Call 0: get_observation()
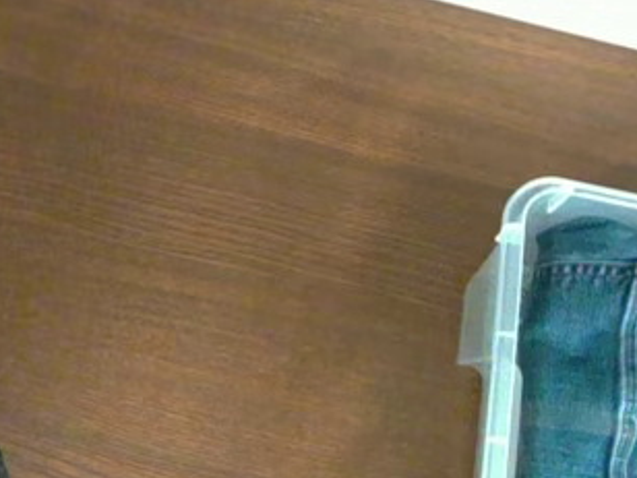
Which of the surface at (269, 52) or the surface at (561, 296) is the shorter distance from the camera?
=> surface at (561, 296)
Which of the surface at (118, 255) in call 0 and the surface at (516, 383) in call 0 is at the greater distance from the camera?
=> surface at (118, 255) in call 0
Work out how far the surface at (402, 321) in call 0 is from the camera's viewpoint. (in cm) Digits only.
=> 46.7
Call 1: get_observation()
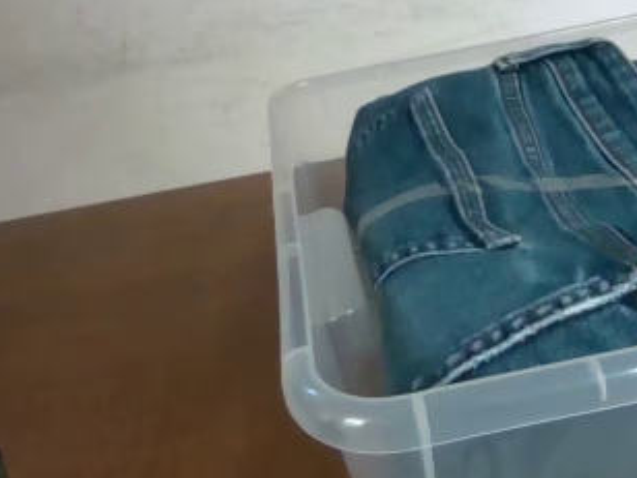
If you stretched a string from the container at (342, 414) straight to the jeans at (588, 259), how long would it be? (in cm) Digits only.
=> 10.9
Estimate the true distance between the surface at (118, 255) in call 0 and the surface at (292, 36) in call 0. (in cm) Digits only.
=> 21.4
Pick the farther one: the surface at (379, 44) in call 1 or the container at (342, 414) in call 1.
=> surface at (379, 44) in call 1
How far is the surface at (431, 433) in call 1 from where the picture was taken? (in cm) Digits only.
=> 18.4
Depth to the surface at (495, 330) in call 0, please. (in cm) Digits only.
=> 34.5
